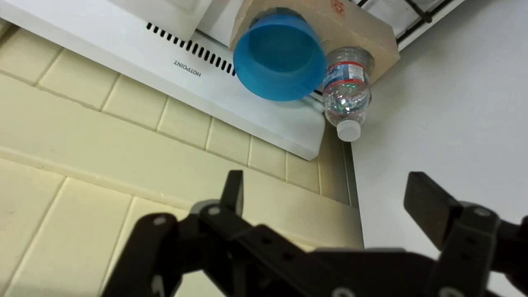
Considering only the image's vertical axis, the way the box near (363, 29) lies from the bottle is up.
Horizontal centring requires the box near (363, 29) to move toward the left.
to get centred horizontally in the frame, the bottle needs to go left.
